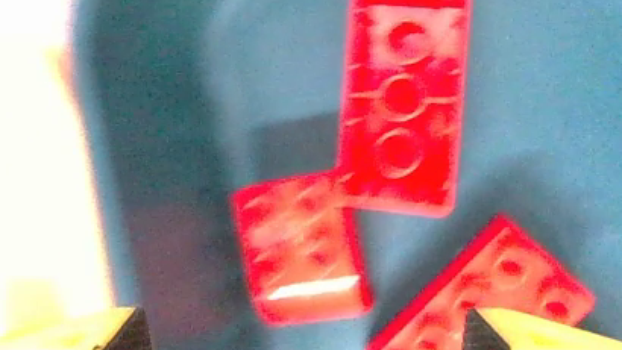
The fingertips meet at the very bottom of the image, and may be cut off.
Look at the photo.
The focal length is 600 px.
- hand lined up w/ the red lego at x=295, y=223 to within 2 cm?
- Nope.
- After a 3 cm push forward along its pointing axis, is the end effector still shy of the red lego at x=295, y=223?
- Yep.
